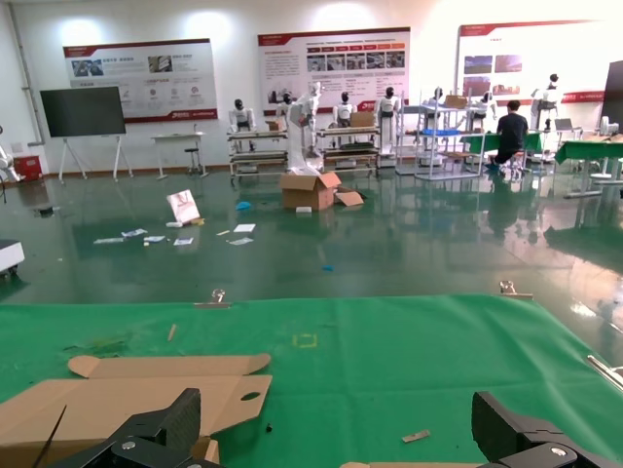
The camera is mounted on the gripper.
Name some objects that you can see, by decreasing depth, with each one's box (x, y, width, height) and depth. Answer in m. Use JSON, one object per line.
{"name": "black stool", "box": [184, 147, 23, 29], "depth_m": 7.482}
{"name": "white humanoid robot", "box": [230, 98, 26, 53], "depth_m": 7.136}
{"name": "white humanoid robot", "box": [374, 87, 26, 69], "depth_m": 6.990}
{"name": "white humanoid robot", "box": [333, 92, 23, 53], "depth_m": 6.934}
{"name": "wall poster board", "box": [258, 27, 152, 88], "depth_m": 6.931}
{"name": "wall poster board", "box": [63, 39, 155, 84], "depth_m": 6.882}
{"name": "red box", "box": [14, 156, 28, 25], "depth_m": 6.730}
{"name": "black display screen", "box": [41, 87, 85, 50], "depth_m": 6.637}
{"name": "wall poster board", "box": [457, 20, 162, 84], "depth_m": 6.586}
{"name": "white humanoid robot", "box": [531, 74, 29, 58], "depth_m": 6.544}
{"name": "flattened cardboard box", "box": [280, 173, 61, 38], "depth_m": 4.328}
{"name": "metal binder clip", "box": [195, 289, 36, 20], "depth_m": 0.803}
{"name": "open brown cardboard box", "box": [0, 354, 272, 114], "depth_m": 0.508}

